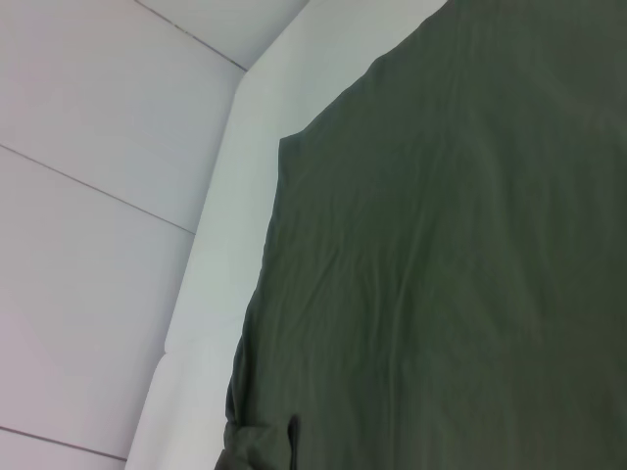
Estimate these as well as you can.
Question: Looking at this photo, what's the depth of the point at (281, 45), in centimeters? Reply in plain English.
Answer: Looking through the camera, the point at (281, 45) is about 109.2 cm away.

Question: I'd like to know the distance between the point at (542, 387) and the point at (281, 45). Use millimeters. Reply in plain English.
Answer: The point at (542, 387) and the point at (281, 45) sit about 894 mm from each other.

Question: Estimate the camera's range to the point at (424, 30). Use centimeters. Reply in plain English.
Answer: The point at (424, 30) lies at roughly 64.1 cm from the camera.

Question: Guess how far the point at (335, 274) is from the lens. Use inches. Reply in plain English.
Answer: Along the camera's viewing axis, the point at (335, 274) is 22.7 in out.

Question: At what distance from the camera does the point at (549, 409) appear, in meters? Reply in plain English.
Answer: From the lens, the point at (549, 409) is about 0.327 m away.

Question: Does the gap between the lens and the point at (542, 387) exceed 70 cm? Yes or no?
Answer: No.

